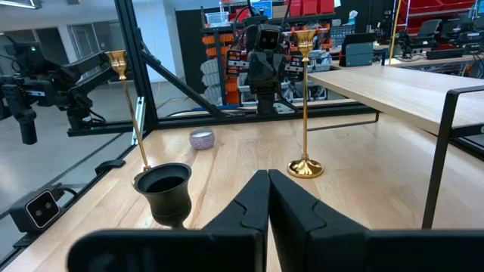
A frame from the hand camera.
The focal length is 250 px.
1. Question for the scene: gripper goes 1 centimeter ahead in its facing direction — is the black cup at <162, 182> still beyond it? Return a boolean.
true
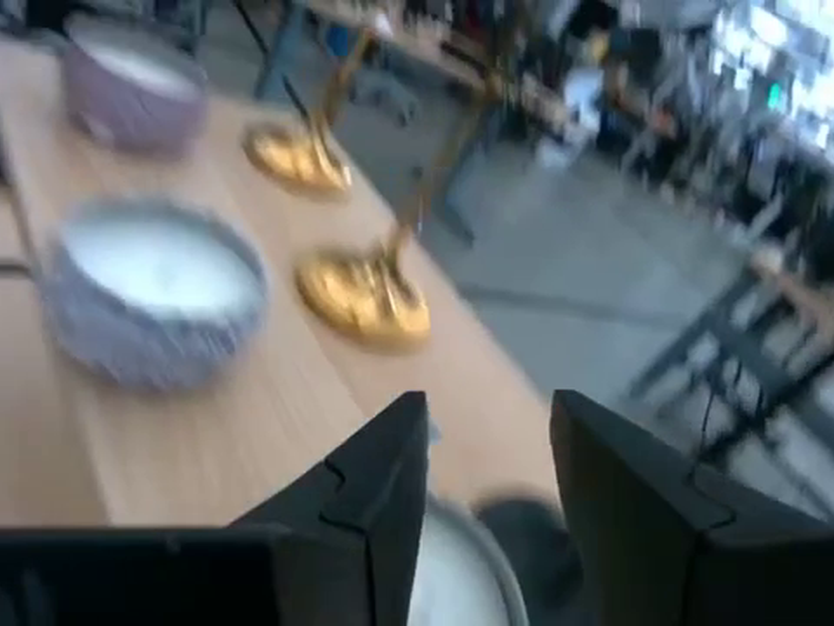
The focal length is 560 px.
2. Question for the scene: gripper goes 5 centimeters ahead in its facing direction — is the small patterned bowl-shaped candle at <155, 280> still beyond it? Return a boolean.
true
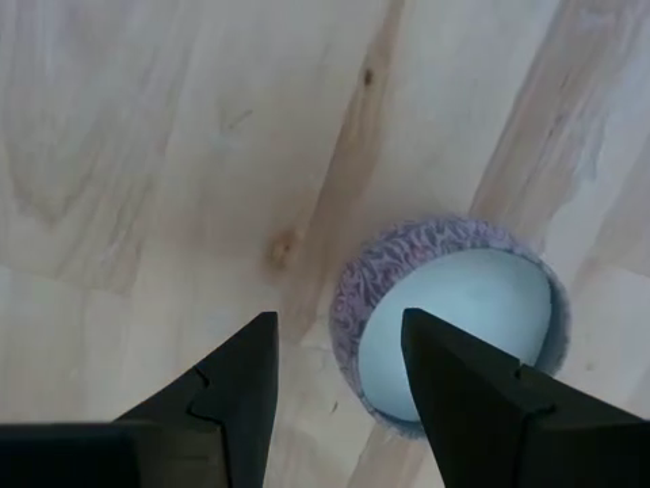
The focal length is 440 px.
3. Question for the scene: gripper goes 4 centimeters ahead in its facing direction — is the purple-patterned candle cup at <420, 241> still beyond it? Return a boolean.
false
